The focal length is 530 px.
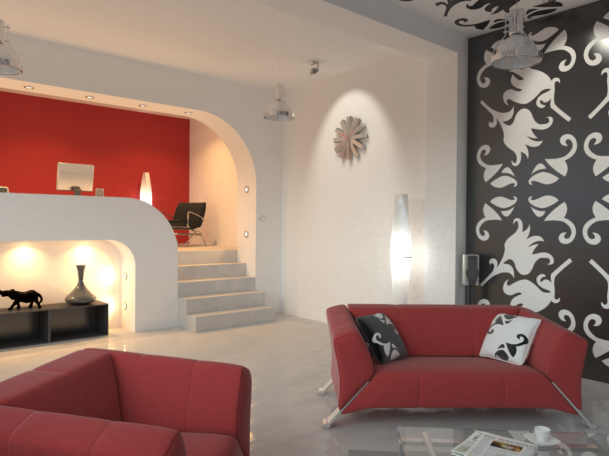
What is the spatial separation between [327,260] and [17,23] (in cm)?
471

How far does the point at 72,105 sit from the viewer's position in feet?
30.0

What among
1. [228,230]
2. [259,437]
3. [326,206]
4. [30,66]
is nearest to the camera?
[259,437]

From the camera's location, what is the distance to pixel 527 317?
4240 mm

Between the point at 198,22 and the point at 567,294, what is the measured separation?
15.0 ft

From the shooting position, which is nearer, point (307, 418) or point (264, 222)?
point (307, 418)

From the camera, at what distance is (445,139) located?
5.84m

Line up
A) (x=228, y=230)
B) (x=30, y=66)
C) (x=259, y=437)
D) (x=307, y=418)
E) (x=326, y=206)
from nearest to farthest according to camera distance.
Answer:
(x=259, y=437)
(x=307, y=418)
(x=30, y=66)
(x=326, y=206)
(x=228, y=230)

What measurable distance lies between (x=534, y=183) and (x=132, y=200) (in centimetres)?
475

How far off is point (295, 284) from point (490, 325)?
4137mm

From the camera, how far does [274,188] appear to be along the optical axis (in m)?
8.27

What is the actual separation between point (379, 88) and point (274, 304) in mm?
3647

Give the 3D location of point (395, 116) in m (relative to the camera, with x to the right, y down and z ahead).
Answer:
(1.14, -1.41, 6.64)

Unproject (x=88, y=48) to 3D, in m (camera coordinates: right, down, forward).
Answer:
(-2.59, -2.15, 6.33)

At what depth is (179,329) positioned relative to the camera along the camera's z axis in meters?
6.99

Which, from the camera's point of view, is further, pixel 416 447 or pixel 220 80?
pixel 220 80

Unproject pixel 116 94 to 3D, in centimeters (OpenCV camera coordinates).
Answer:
(-235, -167, 662)

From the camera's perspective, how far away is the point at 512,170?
5.46m

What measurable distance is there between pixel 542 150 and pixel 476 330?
2.09 metres

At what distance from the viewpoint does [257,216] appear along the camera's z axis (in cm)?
806

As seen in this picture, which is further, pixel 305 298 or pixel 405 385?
pixel 305 298

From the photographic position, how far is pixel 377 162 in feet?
22.5

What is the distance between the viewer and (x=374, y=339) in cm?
394
